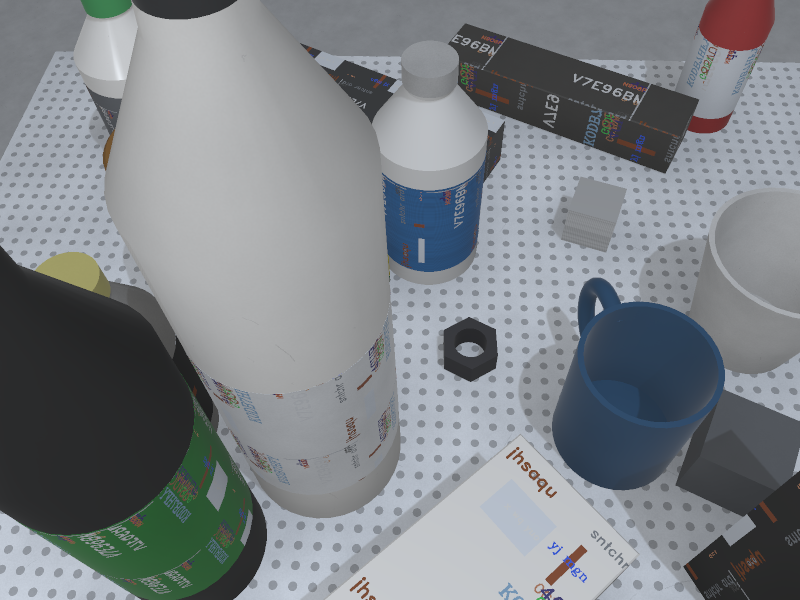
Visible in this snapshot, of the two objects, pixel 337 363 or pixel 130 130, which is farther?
pixel 337 363

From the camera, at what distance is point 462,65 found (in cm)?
55.6

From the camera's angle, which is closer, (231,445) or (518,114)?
(231,445)

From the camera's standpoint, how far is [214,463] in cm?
29.6

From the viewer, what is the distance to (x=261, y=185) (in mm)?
196

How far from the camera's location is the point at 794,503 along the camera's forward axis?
27.2 cm

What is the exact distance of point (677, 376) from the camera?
395mm

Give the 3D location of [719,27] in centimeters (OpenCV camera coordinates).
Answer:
(21.6, -18.4, 48.7)

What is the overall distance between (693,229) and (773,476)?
0.20 meters

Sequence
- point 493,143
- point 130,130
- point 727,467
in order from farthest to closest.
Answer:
1. point 493,143
2. point 727,467
3. point 130,130

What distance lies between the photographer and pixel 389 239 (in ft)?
1.52

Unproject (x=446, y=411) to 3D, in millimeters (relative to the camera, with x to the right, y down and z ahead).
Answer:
(28, 67, 434)

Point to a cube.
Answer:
(593, 214)

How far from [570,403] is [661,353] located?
2.50 inches

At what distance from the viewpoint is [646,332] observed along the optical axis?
15.28 inches

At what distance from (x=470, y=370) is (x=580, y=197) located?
5.70 inches

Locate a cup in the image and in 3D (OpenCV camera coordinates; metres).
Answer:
[763, 270], at (0.229, -0.019, 0.454)

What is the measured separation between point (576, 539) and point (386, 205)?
0.22 metres

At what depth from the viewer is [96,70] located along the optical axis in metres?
0.46
